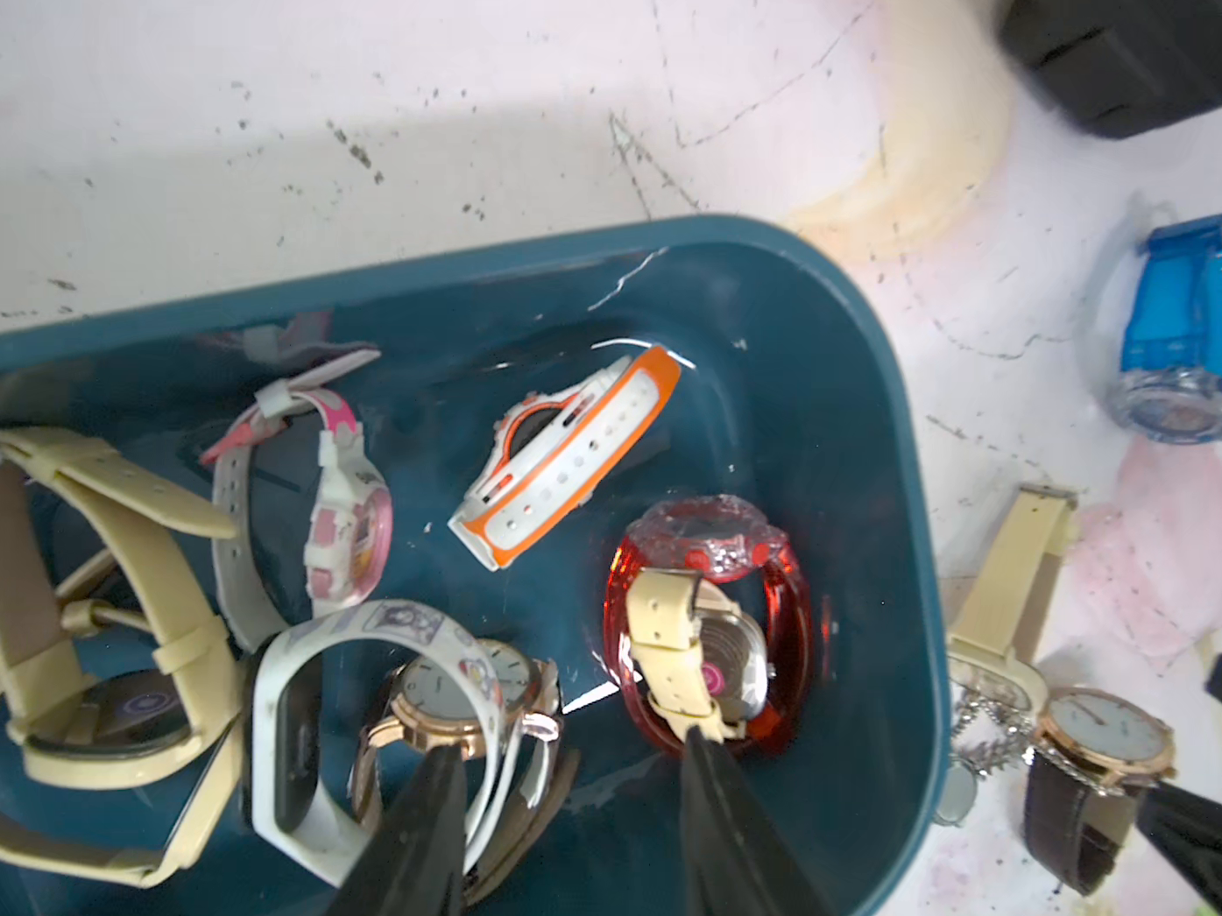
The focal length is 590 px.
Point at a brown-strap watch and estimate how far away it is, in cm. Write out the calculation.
Location: (1104, 745)
Endpoints: (1033, 855), (1132, 704)
Span in pixels = √((1132 - 1033)² + (855 - 704)²) = 181 px
Real span ≈ 6.8 cm
Depth = focal length · real span / span in pixels = 590 · 6.8 / 181 = 22.2 cm
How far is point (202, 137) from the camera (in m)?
0.154
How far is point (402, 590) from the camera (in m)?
0.170
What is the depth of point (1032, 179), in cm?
23.0
